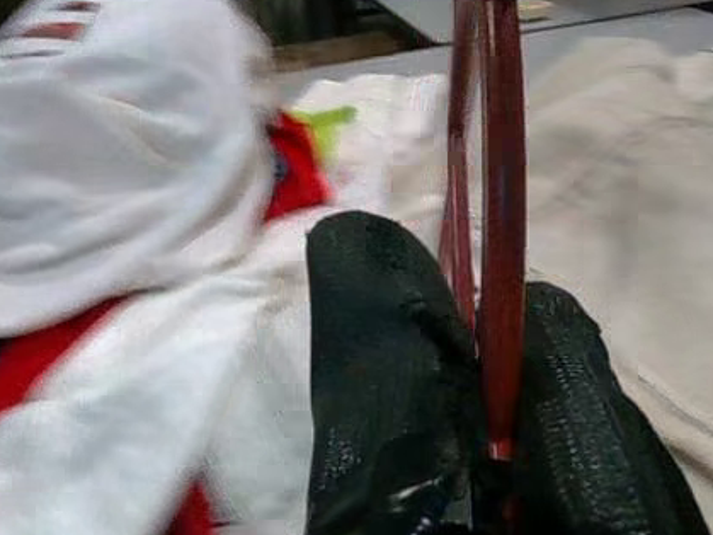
From the lens, the point at (492, 353) is about 7 cm away.
The point at (135, 527) appears at a camera distance of 19 cm.
Between the point at (111, 385) and the point at (189, 12), the one lying at greater depth is the point at (189, 12).
The camera depth at the point at (28, 138) is 27 cm.
As far as I can tell, the point at (227, 75) is 33 cm from the camera.
